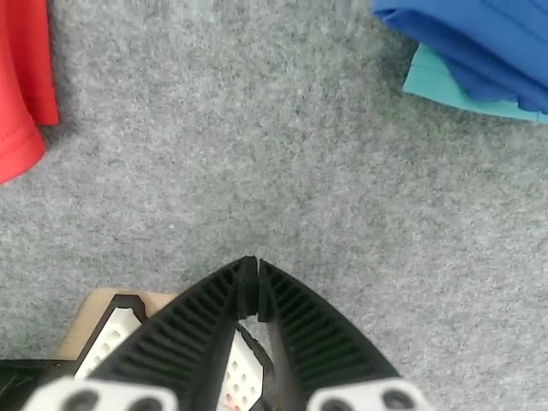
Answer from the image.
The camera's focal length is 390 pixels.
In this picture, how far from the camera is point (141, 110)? about 185 millimeters
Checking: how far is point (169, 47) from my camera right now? about 175 millimeters
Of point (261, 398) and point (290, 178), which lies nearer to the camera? point (290, 178)
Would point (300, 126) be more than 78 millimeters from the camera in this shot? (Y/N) Y
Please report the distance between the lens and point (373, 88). about 182 millimeters
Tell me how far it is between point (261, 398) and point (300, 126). about 172 millimeters
